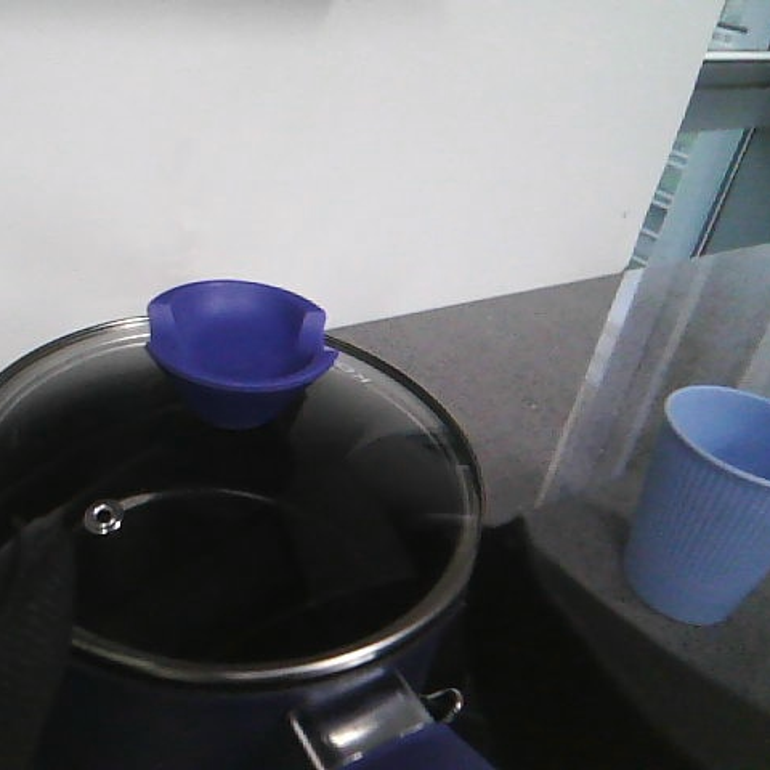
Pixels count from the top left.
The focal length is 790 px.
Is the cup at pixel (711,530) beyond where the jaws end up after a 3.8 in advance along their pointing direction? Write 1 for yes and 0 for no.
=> 1
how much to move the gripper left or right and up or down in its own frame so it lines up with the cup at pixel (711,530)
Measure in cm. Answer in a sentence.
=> The alignment correction needed for the cup at pixel (711,530) in gripper coordinates is 21 cm right and 14 cm down.
